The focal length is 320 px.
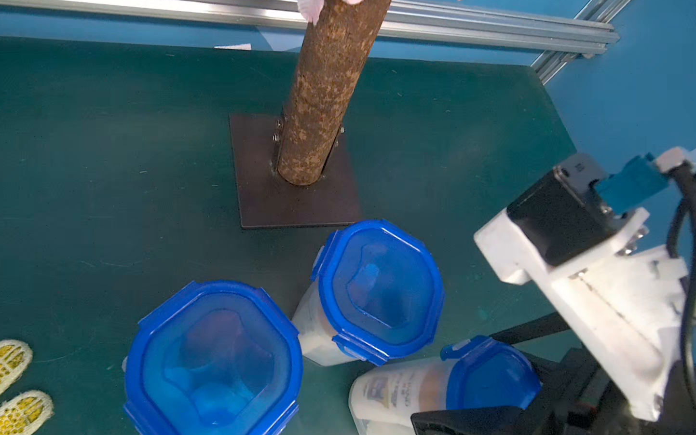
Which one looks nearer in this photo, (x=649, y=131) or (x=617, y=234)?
(x=617, y=234)

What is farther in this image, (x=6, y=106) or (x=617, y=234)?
(x=6, y=106)

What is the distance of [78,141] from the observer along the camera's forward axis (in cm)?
31.3

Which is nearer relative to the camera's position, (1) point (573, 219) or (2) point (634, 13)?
(1) point (573, 219)

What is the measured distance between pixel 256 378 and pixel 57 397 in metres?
0.199

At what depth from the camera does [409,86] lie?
524 millimetres

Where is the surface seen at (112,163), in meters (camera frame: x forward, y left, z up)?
(0.316, 0.237, 0.050)

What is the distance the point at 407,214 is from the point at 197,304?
0.998 ft

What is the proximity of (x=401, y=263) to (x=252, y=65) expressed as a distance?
0.340 meters

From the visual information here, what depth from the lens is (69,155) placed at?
1.000ft

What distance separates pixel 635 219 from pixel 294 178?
0.289 m

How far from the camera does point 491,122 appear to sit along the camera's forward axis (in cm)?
55.8

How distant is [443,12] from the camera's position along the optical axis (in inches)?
18.88

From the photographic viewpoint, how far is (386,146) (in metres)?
0.456

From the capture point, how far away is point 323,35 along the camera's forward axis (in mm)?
244

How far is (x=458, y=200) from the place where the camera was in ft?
1.520

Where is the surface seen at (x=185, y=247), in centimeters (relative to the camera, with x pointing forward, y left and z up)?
(30.6, 16.0, -2.8)
